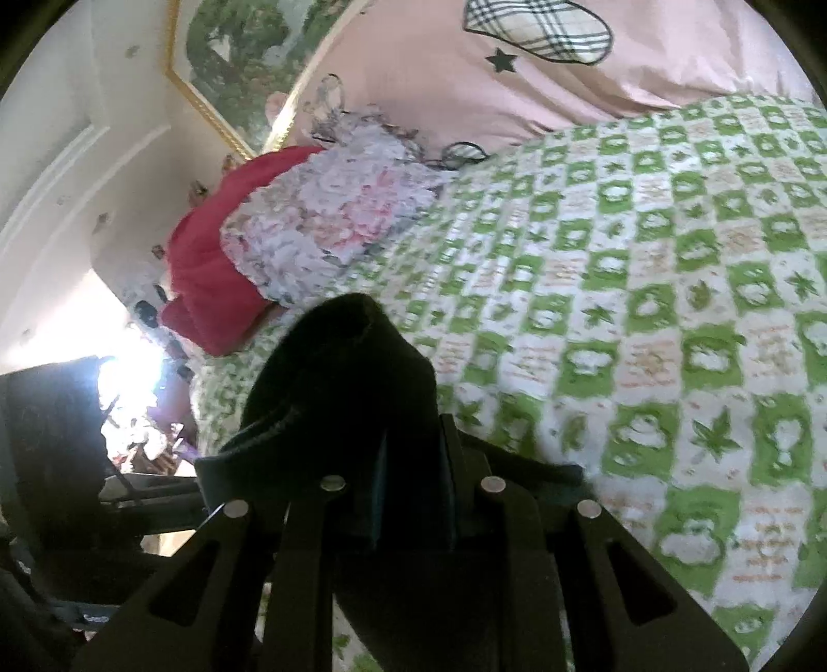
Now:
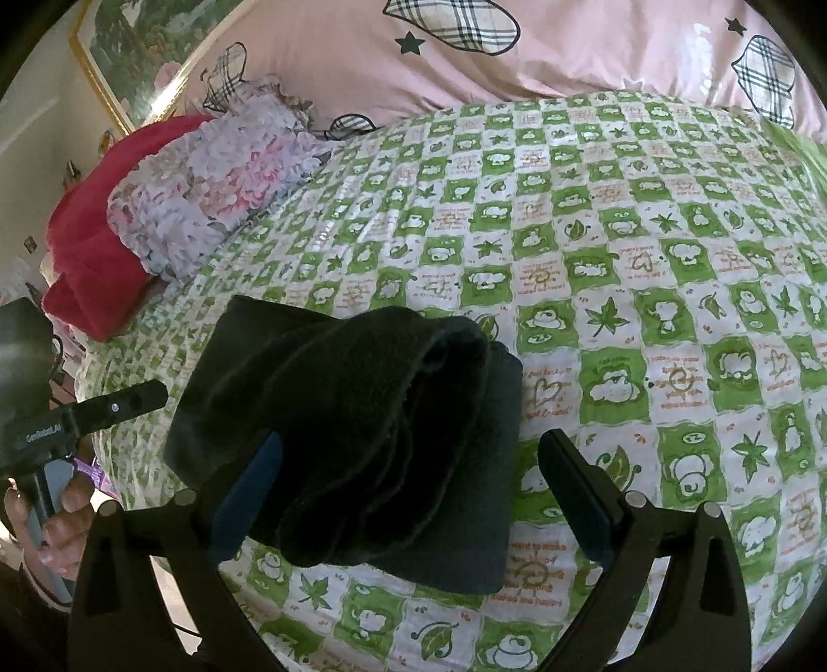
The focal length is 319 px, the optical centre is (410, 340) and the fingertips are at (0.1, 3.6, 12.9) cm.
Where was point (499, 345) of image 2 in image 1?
[571, 464]
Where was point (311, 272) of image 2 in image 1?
[414, 324]
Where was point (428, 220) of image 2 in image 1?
[537, 272]
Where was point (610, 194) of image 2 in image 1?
[741, 241]
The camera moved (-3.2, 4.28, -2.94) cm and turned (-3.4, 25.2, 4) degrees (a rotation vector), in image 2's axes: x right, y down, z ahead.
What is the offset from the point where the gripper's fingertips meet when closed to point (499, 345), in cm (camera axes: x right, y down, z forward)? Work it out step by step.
In image 1: (571, 464)
Lens distortion: too large to triangulate
Estimated depth ≈ 16.5 cm
Right of the camera = (x - centre x) × depth / focal length = (499 - 410) × 16.5 / 319 = 4.6 cm
Down from the camera = (y - centre y) × depth / focal length = (345 - 340) × 16.5 / 319 = 0.3 cm
Offset = (right, down, depth) - fingertips = (4.6, 0.3, 16.5) - (0.1, 3.6, 12.9) = (4.5, -3.3, 3.6) cm
Would closing now pinch that exact spot? no
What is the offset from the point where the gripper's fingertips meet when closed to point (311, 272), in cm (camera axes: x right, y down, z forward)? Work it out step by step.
In image 1: (414, 324)
Lens distortion: too large to triangulate
Estimated depth ≈ 33.2 cm
Right of the camera ≈ -10.9 cm
Down from the camera ≈ -7.5 cm
Offset = (right, down, depth) - fingertips = (-10.9, -7.5, 33.2) - (0.1, 3.6, 12.9) = (-11.0, -11.1, 20.3) cm
Would closing now pinch that exact spot? no
